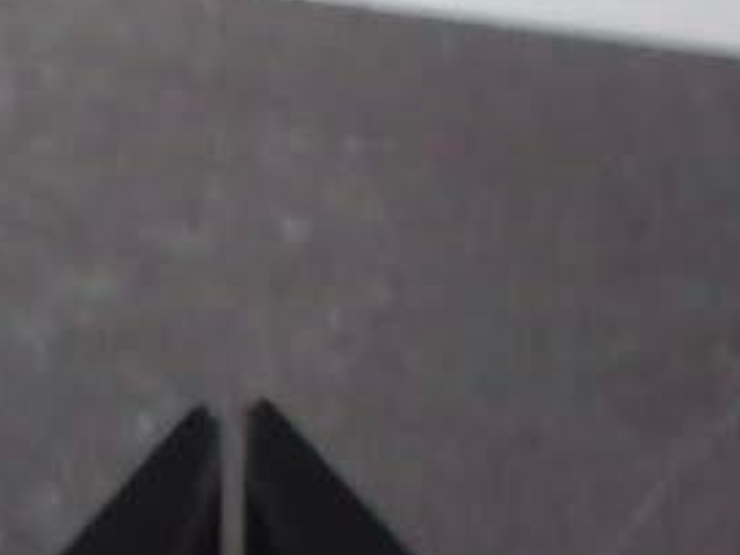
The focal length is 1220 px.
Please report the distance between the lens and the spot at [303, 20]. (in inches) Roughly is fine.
27 inches, roughly.
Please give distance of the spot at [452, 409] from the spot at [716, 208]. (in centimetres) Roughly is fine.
Roughly 21 centimetres in a straight line.
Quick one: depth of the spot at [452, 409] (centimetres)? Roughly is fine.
About 42 centimetres.
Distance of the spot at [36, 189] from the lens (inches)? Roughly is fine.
20 inches from the camera.
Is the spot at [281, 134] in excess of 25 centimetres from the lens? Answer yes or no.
yes
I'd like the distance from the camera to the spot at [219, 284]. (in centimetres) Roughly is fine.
Maybe 46 centimetres.
